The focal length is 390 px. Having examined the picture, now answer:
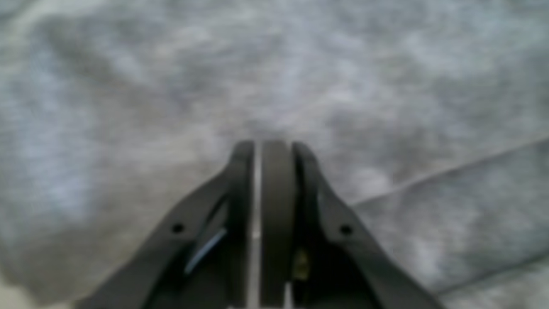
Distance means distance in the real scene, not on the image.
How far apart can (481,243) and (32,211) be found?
17.0 centimetres

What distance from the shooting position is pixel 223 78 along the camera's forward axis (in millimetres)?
143

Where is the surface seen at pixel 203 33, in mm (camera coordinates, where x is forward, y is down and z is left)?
(144, -43, 26)

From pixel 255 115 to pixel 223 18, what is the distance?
0.119ft

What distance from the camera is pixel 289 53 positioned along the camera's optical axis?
0.473 feet

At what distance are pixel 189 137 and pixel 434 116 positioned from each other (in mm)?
90

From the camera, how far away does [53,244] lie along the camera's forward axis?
5.62 inches

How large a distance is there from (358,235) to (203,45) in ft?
0.310

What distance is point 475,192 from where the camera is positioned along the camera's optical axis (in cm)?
14.3

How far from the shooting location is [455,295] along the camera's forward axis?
0.143 metres

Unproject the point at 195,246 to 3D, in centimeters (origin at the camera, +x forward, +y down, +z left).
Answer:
(7.9, 1.9, 1.7)

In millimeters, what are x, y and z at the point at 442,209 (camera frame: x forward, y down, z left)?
(143, 20, -62)

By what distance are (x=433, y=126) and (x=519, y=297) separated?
0.072 metres

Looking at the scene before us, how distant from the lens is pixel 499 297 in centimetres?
14.2

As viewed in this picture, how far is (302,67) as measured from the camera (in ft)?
0.473

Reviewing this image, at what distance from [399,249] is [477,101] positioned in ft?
0.198

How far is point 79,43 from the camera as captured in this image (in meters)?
0.145

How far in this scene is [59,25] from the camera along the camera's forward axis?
145 millimetres
